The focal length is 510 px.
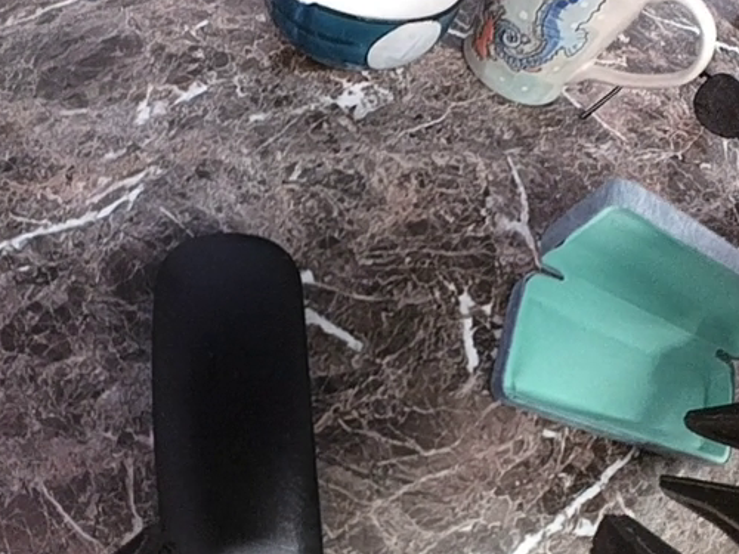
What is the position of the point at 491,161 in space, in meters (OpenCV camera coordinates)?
(0.070, -0.066, 0.281)

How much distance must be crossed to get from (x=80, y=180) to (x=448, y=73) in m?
0.223

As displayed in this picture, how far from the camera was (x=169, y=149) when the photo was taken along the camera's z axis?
0.792ft

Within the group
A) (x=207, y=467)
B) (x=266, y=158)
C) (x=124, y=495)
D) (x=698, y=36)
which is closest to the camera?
(x=207, y=467)

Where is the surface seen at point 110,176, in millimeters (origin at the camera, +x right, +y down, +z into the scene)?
(-130, -51, 230)

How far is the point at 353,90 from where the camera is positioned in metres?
0.278

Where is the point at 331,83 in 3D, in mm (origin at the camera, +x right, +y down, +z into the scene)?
(-22, -111, 276)

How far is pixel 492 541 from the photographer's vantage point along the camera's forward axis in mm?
208

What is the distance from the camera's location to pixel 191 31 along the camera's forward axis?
271 millimetres

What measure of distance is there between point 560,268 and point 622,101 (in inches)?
7.29

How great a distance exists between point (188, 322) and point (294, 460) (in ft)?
0.208

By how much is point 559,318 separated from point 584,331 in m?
0.017

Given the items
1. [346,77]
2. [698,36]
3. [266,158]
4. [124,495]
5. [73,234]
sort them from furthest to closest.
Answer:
[698,36]
[346,77]
[266,158]
[73,234]
[124,495]

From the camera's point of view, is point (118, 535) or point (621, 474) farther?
point (621, 474)

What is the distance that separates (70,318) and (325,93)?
17.9 cm

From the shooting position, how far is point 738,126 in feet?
1.032

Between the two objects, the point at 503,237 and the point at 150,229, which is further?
the point at 503,237

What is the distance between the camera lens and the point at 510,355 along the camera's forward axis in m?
0.226

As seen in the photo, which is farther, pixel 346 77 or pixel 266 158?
pixel 346 77

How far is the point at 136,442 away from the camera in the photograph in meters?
0.192

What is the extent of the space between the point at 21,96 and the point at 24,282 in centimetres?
11.7

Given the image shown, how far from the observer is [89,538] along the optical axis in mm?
173

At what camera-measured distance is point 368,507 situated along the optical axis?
0.668ft
